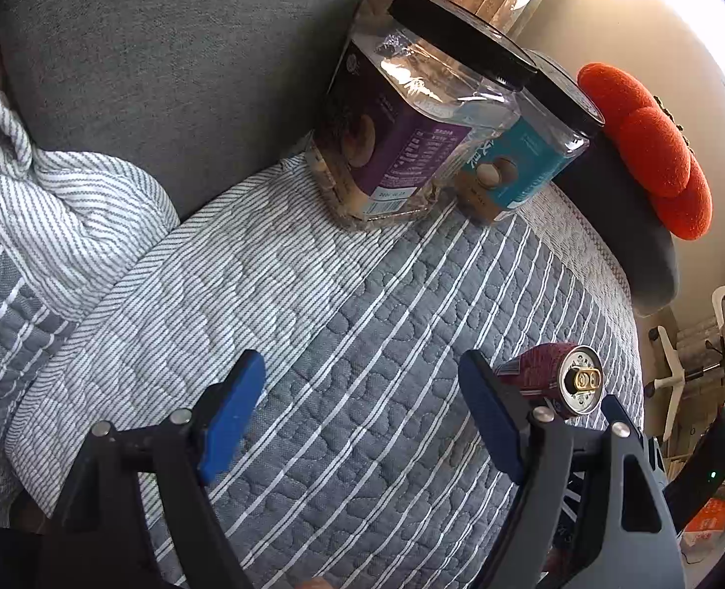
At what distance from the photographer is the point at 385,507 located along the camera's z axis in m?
0.162

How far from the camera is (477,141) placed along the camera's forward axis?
0.531ft

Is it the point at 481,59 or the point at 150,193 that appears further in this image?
the point at 150,193

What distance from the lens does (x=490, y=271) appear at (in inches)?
10.11

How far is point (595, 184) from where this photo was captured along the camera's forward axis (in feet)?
1.097

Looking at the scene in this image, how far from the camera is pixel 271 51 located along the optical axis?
110 mm

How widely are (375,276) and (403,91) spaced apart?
12.7 centimetres

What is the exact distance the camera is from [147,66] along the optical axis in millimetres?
67

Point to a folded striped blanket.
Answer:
(63, 201)

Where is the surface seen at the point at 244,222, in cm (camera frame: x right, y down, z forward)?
(-8.2, -4.9, 19.4)

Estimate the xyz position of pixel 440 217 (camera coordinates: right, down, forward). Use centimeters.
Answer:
(7.0, -6.9, 26.1)

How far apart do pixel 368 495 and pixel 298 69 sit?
0.862ft

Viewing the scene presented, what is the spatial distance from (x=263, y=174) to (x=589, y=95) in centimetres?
46.6

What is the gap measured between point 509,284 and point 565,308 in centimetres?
9.1

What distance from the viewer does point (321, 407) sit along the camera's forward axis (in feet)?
0.569

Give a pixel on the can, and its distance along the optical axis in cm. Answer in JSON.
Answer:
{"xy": [554, 377], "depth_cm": 15.8}

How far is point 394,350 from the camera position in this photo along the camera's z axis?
20.3cm

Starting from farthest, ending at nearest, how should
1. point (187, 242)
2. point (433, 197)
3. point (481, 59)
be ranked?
point (433, 197), point (187, 242), point (481, 59)

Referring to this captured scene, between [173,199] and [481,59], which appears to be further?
[173,199]
